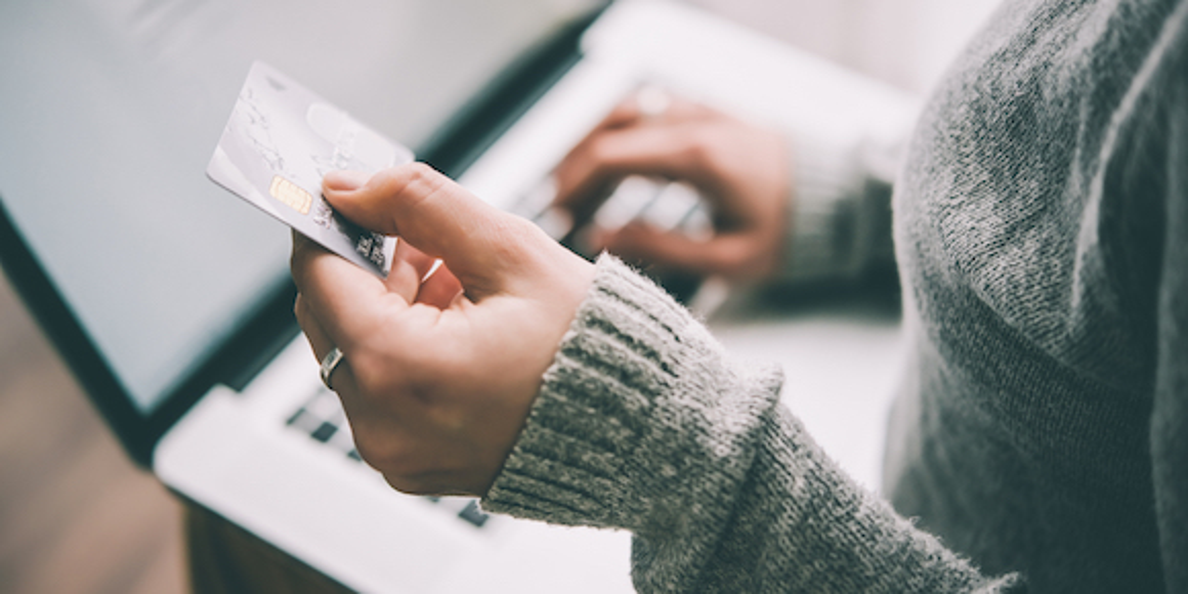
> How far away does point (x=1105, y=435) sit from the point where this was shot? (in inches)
13.6 inches.
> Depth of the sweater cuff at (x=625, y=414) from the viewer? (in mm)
336 millimeters.
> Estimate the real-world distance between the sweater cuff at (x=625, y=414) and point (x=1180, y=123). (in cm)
Roughly 20.8 centimeters.
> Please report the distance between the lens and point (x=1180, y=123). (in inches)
9.8 inches, roughly.
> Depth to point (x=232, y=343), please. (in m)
Maybe 0.499 meters.
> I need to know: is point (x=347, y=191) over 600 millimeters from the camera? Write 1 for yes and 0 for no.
0
